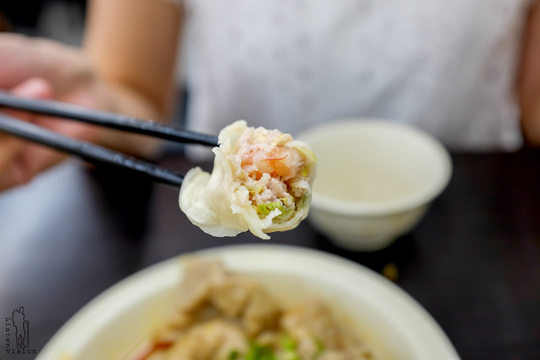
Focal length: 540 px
(1) What's the z-distance of the pleated dumpling wrapper seen at column 251, row 183 from the camera? In cm, please. Tell me briefly.
Solution: Approximately 19.5cm.
(2) What's the camera depth reading for the white ceramic bowl seen at column 373, row 180? In cm, please. Tell me briefly.
Solution: Close to 35.4cm.
(3) Compute the norm of the vector from the pleated dumpling wrapper seen at column 251, row 183 to the white ceramic bowl seen at column 373, row 180. In cm, please. Tell me briefly.
Solution: Just about 17.5cm.
(4) Looking at this photo, what's the depth of the spot at column 356, row 221? In cm, please. Tell me briefly.
Solution: It's 28.4cm away.
(5) i need the depth for the spot at column 32, row 55
In cm, please. Tell me briefly.
Solution: Roughly 35.4cm.
